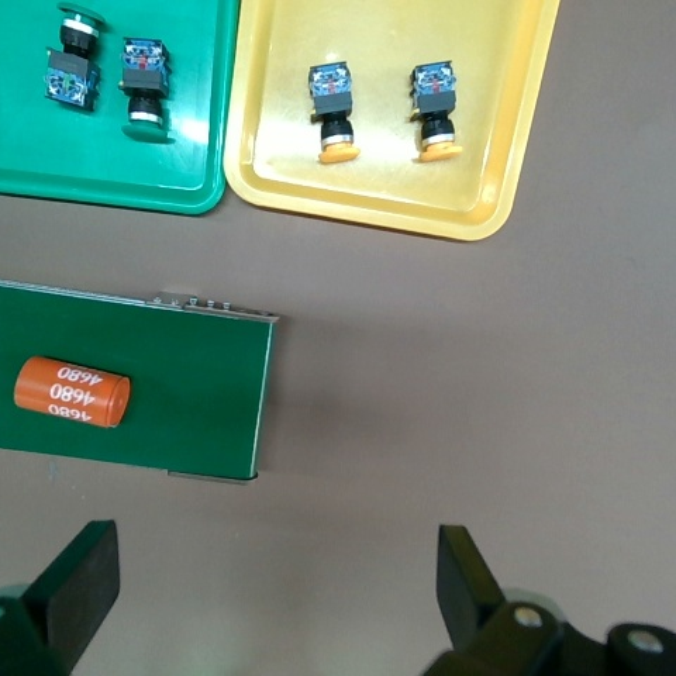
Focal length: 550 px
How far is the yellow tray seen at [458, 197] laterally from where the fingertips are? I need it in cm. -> 14.8 cm right
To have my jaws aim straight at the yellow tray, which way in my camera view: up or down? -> Up
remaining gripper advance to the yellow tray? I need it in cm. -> 37.7 cm
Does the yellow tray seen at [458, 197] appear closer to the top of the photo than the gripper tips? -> Yes
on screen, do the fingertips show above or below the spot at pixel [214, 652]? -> Above
